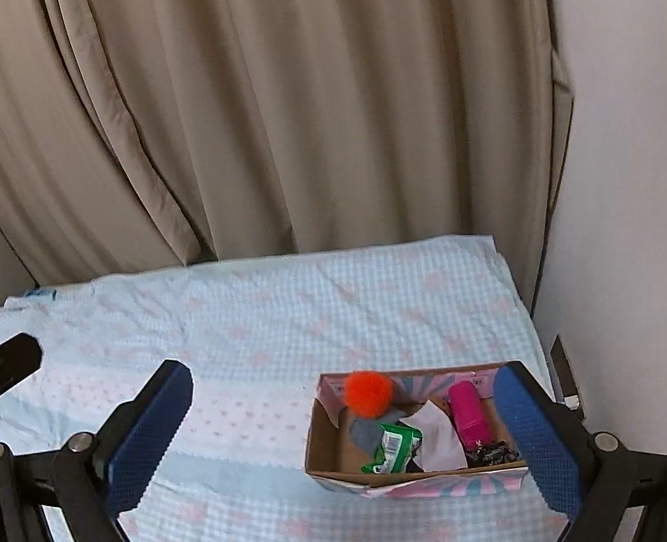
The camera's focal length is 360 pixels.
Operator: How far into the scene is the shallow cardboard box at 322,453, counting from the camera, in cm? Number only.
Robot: 48.5
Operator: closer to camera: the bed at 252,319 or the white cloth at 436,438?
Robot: white cloth
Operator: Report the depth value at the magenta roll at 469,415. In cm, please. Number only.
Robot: 44.6
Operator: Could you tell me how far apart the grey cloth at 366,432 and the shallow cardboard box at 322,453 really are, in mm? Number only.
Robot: 73
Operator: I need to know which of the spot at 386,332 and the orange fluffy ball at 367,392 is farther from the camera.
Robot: spot at 386,332
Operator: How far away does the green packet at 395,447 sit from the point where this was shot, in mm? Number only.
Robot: 441
